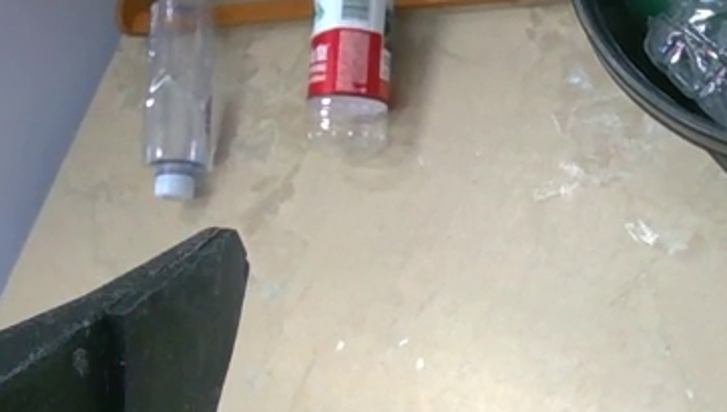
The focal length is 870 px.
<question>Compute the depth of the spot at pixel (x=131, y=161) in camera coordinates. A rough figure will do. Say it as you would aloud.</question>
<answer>eighty-seven centimetres</answer>
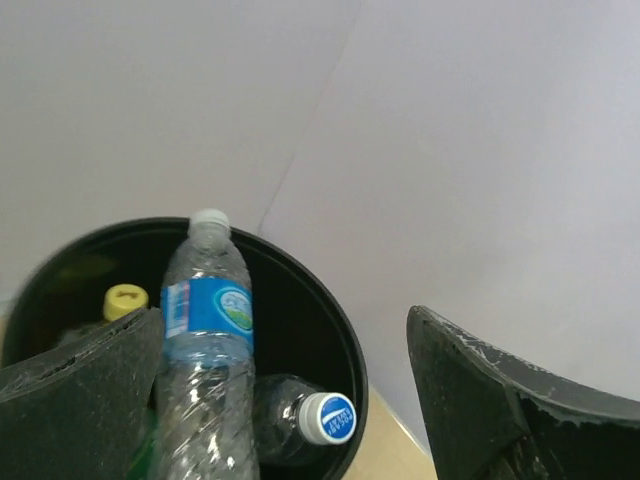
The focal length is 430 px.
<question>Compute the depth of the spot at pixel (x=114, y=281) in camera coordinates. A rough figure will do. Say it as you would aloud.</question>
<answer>thirty-three centimetres</answer>
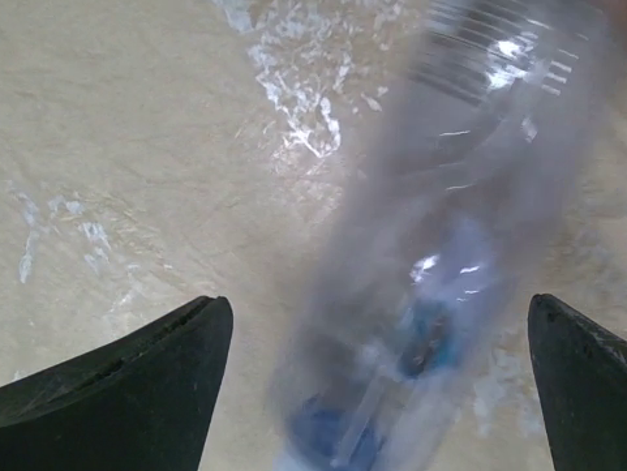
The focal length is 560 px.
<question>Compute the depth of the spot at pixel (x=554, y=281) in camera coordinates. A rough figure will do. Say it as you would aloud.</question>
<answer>nineteen centimetres</answer>
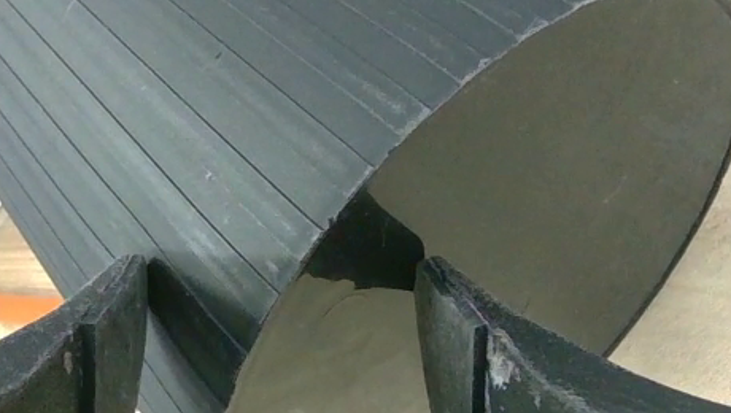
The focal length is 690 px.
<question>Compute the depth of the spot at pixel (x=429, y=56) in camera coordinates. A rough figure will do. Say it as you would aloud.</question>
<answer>twelve centimetres</answer>
